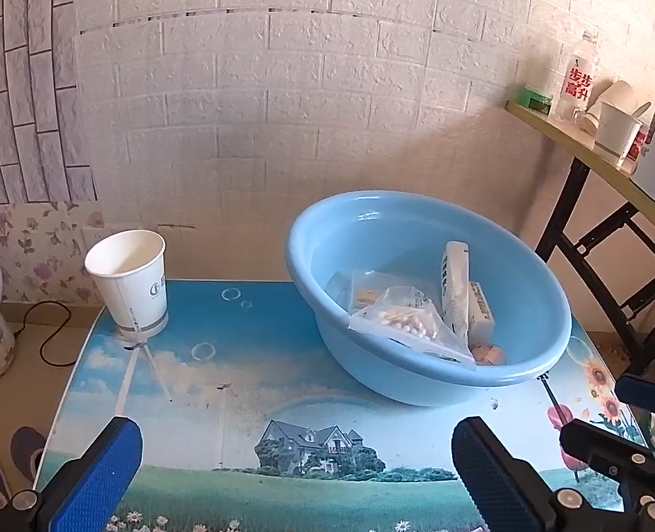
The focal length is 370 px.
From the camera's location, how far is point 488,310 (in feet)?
1.085

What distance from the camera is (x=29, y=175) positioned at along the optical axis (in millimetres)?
668

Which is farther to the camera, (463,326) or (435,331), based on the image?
(463,326)

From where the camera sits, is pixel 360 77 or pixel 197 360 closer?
pixel 197 360

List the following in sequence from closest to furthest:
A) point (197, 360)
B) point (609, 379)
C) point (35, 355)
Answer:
1. point (197, 360)
2. point (609, 379)
3. point (35, 355)

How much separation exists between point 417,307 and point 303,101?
0.558m

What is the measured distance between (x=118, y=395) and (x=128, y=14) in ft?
2.214

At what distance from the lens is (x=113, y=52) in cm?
55.0

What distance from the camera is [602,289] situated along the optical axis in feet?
1.883

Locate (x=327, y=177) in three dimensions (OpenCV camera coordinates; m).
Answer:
(0.002, -0.187, 0.771)

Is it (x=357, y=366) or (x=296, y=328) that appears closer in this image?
(x=357, y=366)

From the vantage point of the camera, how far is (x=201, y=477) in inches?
8.54

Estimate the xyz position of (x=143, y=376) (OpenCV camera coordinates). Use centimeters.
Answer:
(-15.7, 9.2, 27.9)

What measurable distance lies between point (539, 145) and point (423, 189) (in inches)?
12.20

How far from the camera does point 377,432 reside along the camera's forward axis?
0.267 m

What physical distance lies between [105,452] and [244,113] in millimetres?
699

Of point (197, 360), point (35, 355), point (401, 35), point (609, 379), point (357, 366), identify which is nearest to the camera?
point (357, 366)

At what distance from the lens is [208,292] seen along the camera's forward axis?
0.379m

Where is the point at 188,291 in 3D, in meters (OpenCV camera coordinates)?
(-0.148, 0.025, 0.377)

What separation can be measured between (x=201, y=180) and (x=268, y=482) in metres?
0.665

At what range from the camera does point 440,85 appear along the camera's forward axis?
657mm

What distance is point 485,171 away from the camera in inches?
30.38

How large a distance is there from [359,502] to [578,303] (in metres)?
1.186
